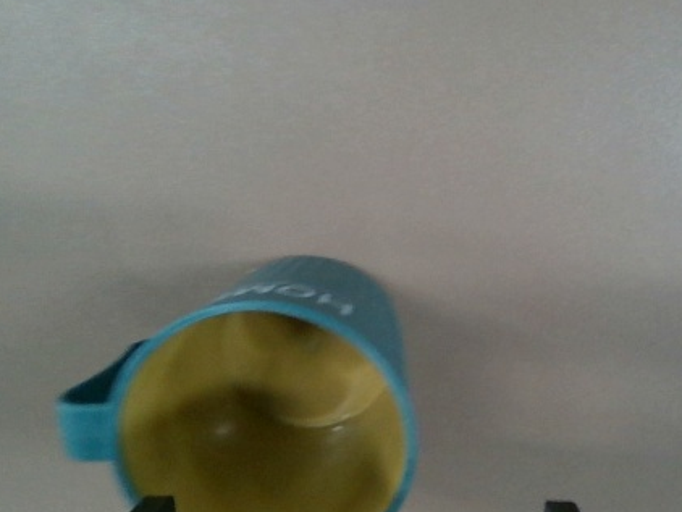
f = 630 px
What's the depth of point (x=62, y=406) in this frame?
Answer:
0.193 meters
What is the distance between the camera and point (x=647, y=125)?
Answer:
0.237 meters
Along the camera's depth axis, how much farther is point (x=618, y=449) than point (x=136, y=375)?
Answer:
0.076 meters
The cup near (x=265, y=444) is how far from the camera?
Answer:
0.249 meters
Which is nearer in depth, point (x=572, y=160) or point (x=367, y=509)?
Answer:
point (x=367, y=509)
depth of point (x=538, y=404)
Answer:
0.260 meters
